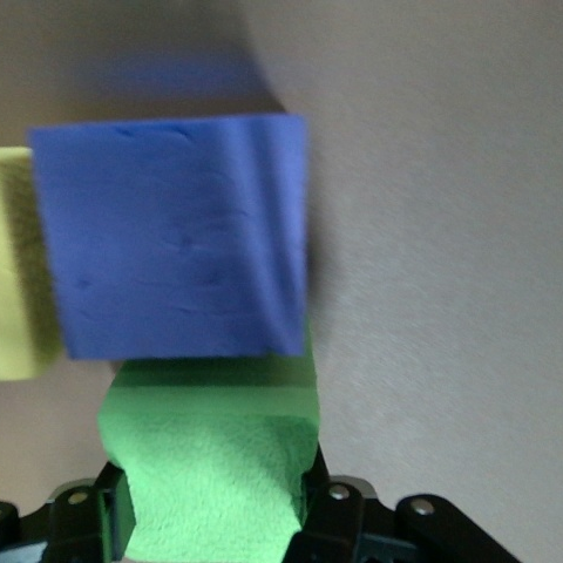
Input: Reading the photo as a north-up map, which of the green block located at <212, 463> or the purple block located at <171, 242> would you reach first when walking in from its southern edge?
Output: The green block
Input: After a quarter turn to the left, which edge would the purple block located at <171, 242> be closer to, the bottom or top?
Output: Bottom
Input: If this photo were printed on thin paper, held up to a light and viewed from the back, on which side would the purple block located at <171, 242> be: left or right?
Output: Right
